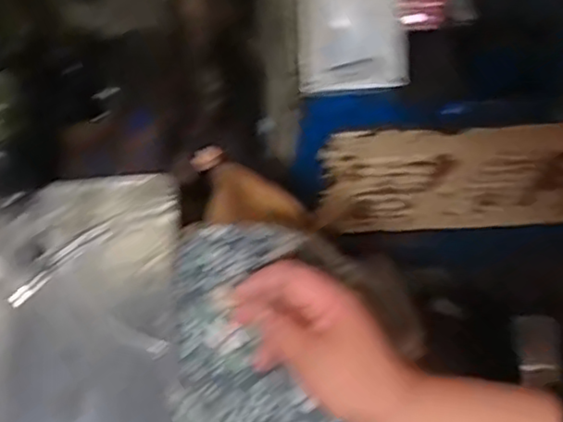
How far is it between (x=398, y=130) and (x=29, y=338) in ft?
2.049

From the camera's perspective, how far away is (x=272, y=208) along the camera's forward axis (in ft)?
2.313

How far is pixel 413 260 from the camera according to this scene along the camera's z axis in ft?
4.898

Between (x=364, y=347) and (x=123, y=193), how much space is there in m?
0.348

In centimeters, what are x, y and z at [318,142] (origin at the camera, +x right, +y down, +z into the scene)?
(5.2, -10.7, 105.3)

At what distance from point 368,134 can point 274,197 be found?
1.138ft

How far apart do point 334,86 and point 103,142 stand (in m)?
0.333

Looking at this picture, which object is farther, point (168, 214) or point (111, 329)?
point (168, 214)

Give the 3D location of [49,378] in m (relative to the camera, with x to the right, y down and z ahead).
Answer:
(-0.199, 0.144, 0.566)

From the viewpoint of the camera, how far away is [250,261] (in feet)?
1.661

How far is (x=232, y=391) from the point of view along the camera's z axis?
0.476 meters

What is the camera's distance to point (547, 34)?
42.38 inches

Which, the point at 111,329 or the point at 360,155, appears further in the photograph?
the point at 360,155

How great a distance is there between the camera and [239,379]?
1.561 feet

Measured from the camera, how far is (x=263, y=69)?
120.1cm

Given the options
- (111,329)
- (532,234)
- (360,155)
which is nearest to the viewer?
(111,329)

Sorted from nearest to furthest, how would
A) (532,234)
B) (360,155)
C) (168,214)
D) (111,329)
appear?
(111,329) < (168,214) < (360,155) < (532,234)

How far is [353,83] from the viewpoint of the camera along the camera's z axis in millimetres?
939

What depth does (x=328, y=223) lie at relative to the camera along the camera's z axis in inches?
49.02

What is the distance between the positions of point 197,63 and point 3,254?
0.322 metres

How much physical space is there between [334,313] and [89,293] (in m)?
0.254

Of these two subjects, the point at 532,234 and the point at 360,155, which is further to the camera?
the point at 532,234

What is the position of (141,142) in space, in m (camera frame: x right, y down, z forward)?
(-0.165, -0.081, 0.773)
